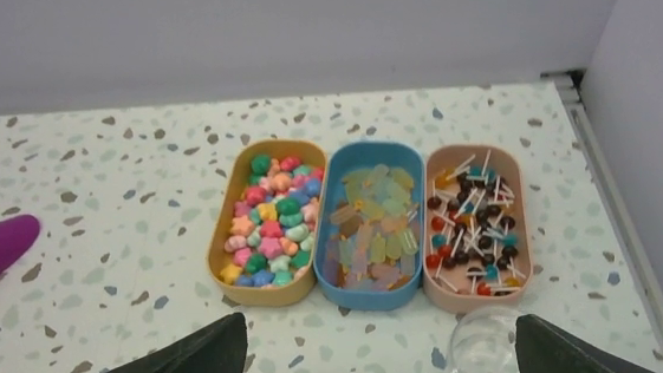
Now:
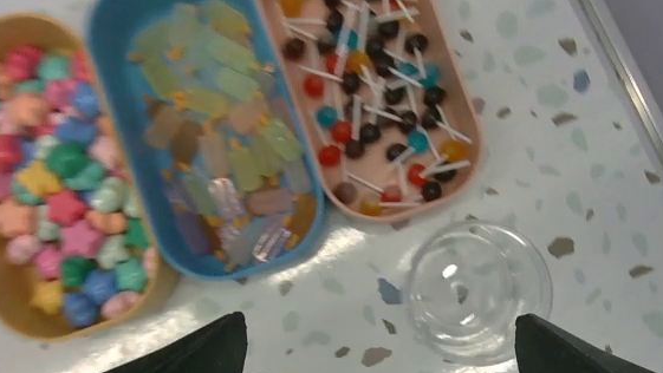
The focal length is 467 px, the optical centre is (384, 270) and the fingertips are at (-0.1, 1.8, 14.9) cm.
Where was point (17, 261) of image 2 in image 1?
[228, 248]
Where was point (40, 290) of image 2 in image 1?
[229, 268]
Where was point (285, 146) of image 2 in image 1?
[408, 246]
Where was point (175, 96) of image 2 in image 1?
[357, 202]
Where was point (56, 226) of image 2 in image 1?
[260, 238]
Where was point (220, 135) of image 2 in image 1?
[372, 228]
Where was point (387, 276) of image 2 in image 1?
[440, 347]
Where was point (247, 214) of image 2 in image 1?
[367, 274]
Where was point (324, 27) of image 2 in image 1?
[455, 197]
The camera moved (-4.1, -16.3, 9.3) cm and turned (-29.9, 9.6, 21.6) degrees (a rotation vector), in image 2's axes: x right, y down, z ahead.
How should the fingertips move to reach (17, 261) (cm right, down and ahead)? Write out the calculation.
Match in image 1: (228, 248)
Lens distortion: small
Without the rotation = (228, 248) rotated by (29.9, -9.6, -21.6) degrees = (55, 62)
Parallax in y = 62 − 261 = -199 px
Pixels from centre = 62 − 270 = -208 px
Depth = (focal length × move down − pixels from centre × move ahead) ÷ parallax = (467 × (-16.3) − (-208) × 9.3) ÷ (-199) = (-7612.1 − (-1934.4)) ÷ (-199) = -5677.7 ÷ (-199) = 28.5 cm
Right of the camera ≈ -22.8 cm
Down from the camera ≈ -0.6 cm
Offset = (right, down, depth) − fingertips = (-22.8, -0.6, 28.5) − (-0.1, 1.8, 14.9) = (-22.7, -2.4, 13.6) cm
Between the fingers? no
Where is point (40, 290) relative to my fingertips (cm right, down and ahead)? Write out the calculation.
Match in image 1: (229, 268)
Lens distortion: small
Without the rotation = (229, 268) rotated by (29.9, -9.6, -21.6) degrees = (72, 87)
Parallax in y = 87 − 290 = -203 px
Pixels from centre = 87 − 270 = -183 px
Depth = (focal length × move down − pixels from centre × move ahead) ÷ parallax = (467 × (-16.3) − (-183) × 9.3) ÷ (-203) = (-7612.1 − (-1701.9)) ÷ (-203) = -5910.2 ÷ (-203) = 29.1 cm
Right of the camera ≈ -21.7 cm
Down from the camera ≈ 1.3 cm
Offset = (right, down, depth) − fingertips = (-21.7, 1.3, 29.1) − (-0.1, 1.8, 14.9) = (-21.6, -0.5, 14.2) cm
Between the fingers? no
